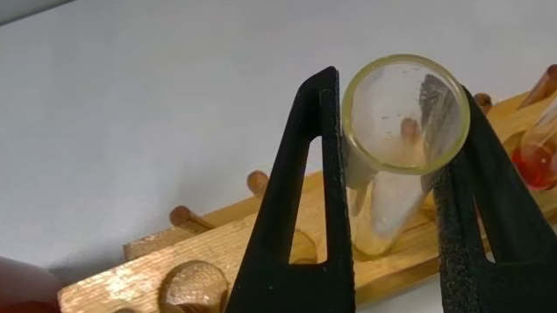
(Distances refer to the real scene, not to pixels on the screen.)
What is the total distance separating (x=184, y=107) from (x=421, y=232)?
0.552 feet

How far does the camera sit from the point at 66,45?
33.5 centimetres

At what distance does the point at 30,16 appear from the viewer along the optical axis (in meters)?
0.346

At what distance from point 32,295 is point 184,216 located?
0.068m

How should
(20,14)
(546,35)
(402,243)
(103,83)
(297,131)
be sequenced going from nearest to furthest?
(297,131) < (402,243) < (546,35) < (103,83) < (20,14)

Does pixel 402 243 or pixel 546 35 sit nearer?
pixel 402 243

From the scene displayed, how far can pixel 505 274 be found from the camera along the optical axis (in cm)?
7.7

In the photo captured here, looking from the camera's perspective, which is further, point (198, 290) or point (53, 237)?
point (53, 237)

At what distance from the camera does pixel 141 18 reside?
1.090 feet

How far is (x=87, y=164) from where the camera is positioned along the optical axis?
0.308 metres

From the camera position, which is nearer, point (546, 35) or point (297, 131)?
point (297, 131)

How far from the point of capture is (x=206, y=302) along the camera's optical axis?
0.616ft

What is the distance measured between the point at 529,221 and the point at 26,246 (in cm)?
27.1

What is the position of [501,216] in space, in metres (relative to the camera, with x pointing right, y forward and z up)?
(0.036, 0.089, -0.010)

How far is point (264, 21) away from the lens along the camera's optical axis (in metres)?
0.317

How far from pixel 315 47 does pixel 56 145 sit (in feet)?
0.485

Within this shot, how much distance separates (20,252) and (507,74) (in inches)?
10.34

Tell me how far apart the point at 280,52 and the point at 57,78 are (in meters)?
0.127

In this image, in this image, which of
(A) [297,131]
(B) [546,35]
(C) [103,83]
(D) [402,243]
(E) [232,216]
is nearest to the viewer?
(A) [297,131]

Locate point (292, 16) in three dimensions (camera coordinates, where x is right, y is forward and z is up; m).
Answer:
(0.008, 0.315, 0.079)

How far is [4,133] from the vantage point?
32.3 centimetres

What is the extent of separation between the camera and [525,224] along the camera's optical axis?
0.277ft

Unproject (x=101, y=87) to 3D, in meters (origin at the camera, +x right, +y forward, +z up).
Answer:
(-0.097, 0.322, 0.039)
